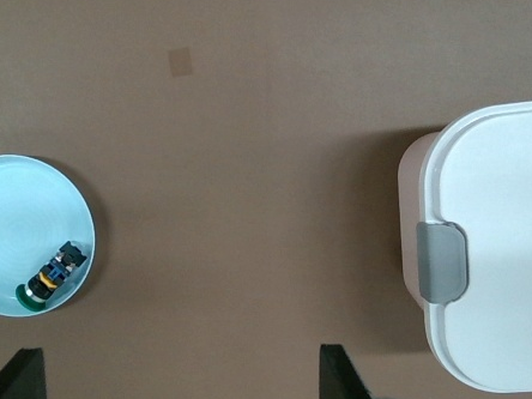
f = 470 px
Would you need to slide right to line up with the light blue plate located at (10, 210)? no
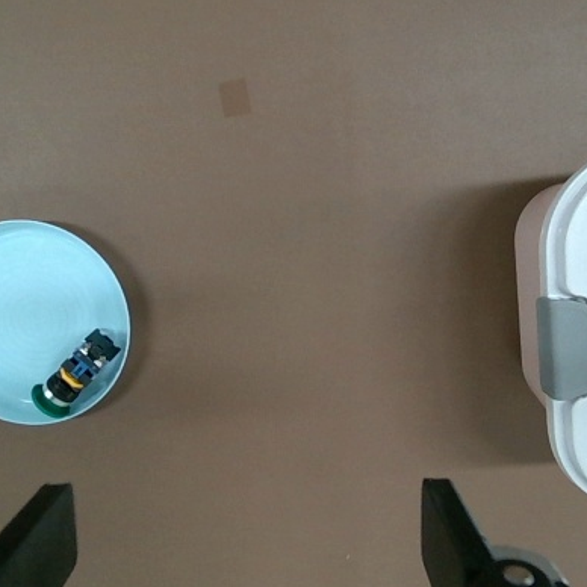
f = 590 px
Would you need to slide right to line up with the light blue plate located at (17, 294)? no
